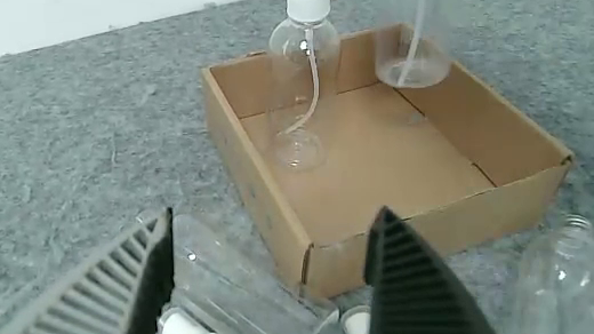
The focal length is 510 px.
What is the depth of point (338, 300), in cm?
24.3
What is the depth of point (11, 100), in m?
0.366
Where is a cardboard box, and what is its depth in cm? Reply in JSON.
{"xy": [257, 172], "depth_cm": 24.4}
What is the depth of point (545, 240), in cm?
25.2
